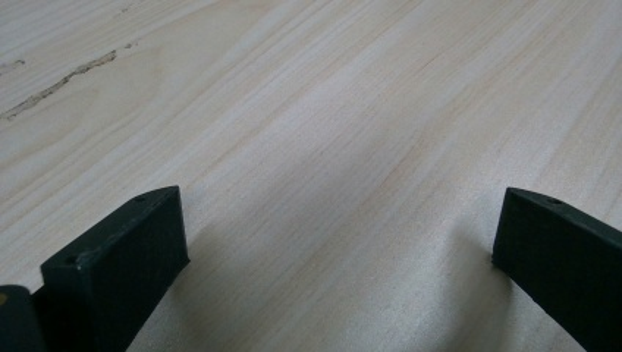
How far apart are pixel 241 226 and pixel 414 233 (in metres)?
0.054

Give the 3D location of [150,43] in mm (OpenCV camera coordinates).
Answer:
(-69, -58, 137)

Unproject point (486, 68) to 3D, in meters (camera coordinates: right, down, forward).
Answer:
(0.073, -0.044, 0.130)

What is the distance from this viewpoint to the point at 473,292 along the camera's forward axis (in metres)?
0.091

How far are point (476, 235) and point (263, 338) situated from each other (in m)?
0.071

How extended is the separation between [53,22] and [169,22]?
0.053m

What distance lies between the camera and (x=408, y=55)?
0.134 meters

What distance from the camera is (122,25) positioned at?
0.142 metres

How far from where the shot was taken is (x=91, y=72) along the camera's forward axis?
0.130m

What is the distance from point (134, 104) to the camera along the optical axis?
0.122 meters

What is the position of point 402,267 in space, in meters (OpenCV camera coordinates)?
(0.028, 0.028, 0.094)

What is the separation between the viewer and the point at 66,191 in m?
0.106

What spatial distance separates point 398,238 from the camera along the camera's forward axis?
9.8 centimetres

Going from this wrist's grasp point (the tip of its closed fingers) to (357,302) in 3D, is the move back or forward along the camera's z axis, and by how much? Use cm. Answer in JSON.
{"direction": "back", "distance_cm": 2.2}

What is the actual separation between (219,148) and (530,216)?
95mm

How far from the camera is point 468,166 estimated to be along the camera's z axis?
0.360 ft

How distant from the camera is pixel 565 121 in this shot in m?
0.118

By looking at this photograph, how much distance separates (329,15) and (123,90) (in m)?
0.094

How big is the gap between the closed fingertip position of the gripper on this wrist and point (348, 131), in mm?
23

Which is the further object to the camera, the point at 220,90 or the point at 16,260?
the point at 220,90

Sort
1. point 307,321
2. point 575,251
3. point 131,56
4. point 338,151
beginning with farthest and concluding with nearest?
point 131,56 → point 338,151 → point 307,321 → point 575,251

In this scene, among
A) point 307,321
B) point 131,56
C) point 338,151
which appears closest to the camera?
point 307,321

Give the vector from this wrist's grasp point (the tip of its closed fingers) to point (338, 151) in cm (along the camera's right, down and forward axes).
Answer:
(-0.1, -1.5, 0.0)

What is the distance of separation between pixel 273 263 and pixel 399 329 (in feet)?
0.131

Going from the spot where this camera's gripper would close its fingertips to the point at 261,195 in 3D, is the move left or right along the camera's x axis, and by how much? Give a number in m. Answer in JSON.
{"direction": "left", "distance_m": 0.026}

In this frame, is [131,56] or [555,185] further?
[131,56]

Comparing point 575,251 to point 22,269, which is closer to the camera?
point 575,251
